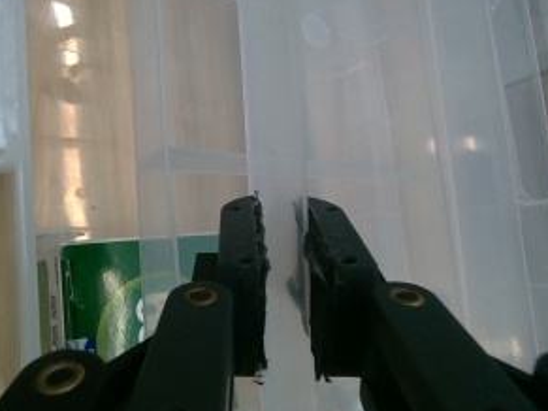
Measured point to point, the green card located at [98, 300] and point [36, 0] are 19.6 cm apart.
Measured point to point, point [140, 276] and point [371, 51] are 16.4 cm apart.
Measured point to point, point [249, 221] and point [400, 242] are 13.5 cm apart.
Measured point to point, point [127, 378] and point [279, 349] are 4.0 cm apart.
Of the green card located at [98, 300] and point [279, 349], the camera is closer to point [279, 349].
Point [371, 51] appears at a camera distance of 22.1 cm.
